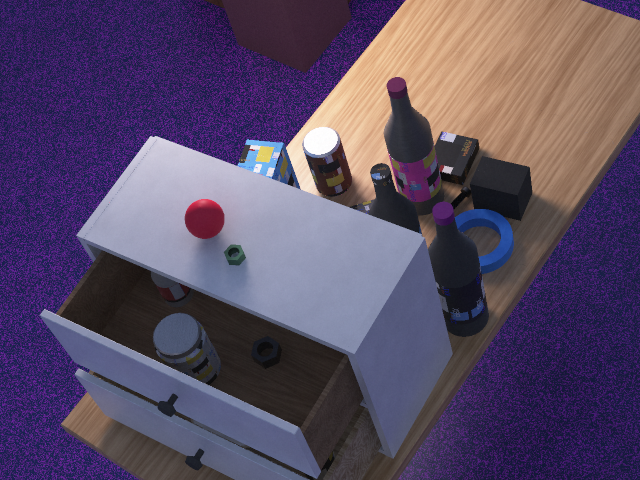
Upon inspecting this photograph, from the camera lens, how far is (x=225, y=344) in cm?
191.5

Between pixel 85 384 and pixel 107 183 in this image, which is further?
pixel 107 183

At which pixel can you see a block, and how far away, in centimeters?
(501, 187), 209.9 centimeters

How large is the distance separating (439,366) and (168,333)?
1.459ft

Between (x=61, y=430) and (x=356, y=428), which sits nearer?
(x=356, y=428)

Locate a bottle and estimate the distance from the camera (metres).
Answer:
(412, 151), 2.044 metres

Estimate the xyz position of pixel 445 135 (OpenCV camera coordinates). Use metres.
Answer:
(0.220, -0.183, 2.241)

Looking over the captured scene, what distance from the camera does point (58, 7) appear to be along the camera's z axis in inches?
144.87

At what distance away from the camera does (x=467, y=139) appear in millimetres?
2227

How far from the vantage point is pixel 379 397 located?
1813mm

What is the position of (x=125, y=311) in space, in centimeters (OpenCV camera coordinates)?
(-30.1, 11.1, 198.5)

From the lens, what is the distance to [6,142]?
3426 mm

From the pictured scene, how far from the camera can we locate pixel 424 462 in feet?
8.789

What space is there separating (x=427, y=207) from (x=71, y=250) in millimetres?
1287

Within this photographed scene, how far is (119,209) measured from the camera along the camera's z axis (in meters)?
1.895

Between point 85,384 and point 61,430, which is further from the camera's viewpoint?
point 61,430

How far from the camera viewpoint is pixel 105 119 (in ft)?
11.157

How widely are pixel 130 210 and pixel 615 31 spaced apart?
0.986 metres

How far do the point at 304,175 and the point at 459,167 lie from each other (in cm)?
28.2
